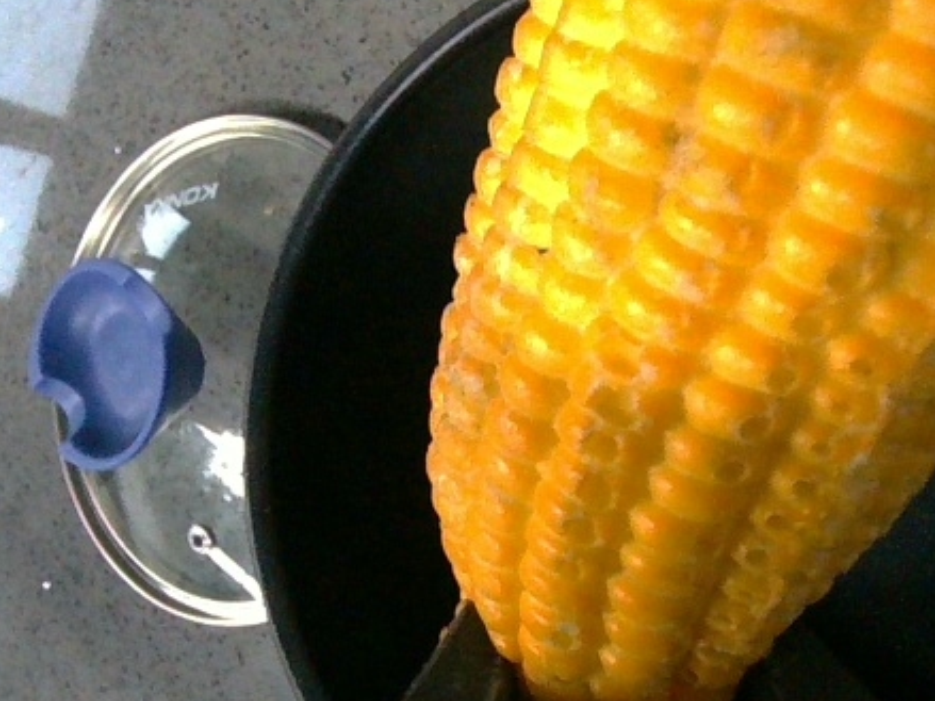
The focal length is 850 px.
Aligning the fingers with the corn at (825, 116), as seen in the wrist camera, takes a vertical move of 5.7 cm up.
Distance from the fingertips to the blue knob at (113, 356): 18.7 cm.
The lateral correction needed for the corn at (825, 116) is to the right.
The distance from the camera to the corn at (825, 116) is 5.7 cm.
